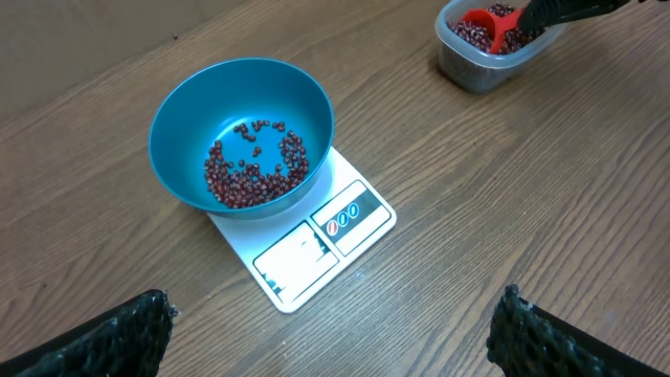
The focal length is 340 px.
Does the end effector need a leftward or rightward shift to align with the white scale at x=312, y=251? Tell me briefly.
Going by the photo, left.
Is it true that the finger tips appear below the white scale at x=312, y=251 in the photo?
Yes.
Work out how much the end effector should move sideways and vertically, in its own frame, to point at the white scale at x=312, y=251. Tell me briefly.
It's 2.3 cm to the left and 13.3 cm down.
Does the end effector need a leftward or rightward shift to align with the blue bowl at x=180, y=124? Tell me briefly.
Going by the photo, left.
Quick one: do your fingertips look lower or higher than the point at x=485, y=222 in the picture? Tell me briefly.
In the picture, the fingertips appear lower than the point at x=485, y=222.
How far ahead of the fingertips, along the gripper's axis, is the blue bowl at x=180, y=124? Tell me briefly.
25.8 cm ahead.
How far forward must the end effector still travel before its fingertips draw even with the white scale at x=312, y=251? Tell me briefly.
20.6 cm or so.
